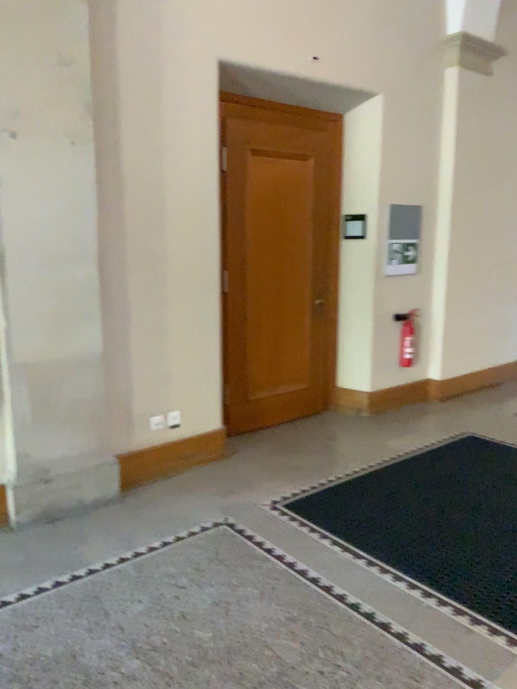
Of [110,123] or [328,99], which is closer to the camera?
[110,123]

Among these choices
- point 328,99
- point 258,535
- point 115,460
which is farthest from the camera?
point 328,99

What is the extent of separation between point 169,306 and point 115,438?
2.88 feet

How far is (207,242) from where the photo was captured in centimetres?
373

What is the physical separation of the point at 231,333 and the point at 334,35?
2297mm

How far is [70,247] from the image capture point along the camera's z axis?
10.1 feet

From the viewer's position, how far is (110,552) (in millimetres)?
2832

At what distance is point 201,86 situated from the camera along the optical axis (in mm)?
3561

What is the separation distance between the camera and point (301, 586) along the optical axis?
256 cm

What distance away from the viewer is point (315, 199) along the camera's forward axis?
4.69m

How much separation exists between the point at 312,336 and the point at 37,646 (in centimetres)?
322

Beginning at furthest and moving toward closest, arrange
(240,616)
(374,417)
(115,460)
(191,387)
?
(374,417), (191,387), (115,460), (240,616)

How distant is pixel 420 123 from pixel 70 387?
3.61 m

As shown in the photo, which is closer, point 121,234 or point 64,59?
point 64,59

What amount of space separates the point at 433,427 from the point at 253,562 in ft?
7.92

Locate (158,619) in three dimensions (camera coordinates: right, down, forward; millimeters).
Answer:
(-401, 1149, 2344)

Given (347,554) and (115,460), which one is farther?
(115,460)

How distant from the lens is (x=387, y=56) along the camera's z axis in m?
4.52

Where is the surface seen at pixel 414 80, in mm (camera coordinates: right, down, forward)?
(1300, -2119, 4762)

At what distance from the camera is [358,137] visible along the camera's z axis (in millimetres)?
4738

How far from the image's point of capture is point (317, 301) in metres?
4.87

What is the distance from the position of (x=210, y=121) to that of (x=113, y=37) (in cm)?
73

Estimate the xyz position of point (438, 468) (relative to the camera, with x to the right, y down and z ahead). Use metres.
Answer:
(1.21, 0.88, 3.84)
